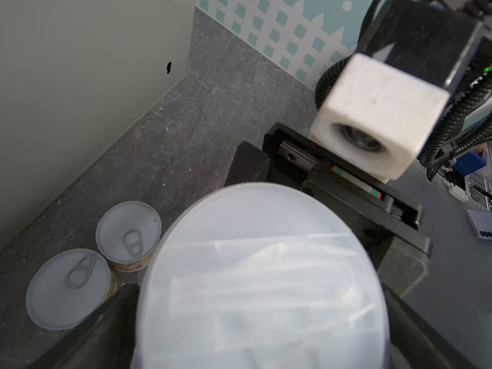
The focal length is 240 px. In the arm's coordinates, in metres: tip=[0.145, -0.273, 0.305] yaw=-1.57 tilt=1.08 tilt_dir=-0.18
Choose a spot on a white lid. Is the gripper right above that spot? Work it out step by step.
White lid: pixel (69, 285)
Where the gripper would land: (251, 300)
Offset right in the picture ~ -0.130 m
Offset up in the picture ~ 0.031 m
Picture right, in the arm's axes = (cos(yaw), sin(yaw)) = (cos(-1.57), sin(-1.57)) = (0.001, -1.000)
Picture up, in the arm's axes = (-sin(yaw), cos(yaw)) = (1.000, 0.001)
Move = offset right * picture right + offset up * picture up = -0.130 * (0.001, -1.000) + 0.031 * (1.000, 0.001) = (0.031, 0.130) m
Goal = tip + move = (0.145, -0.273) + (0.031, 0.130) = (0.176, -0.143) m
Distance to move = sqrt(0.031**2 + 0.130**2) = 0.134 m
Lined up (within 0.02 m)? 0.134 >= 0.02, so no
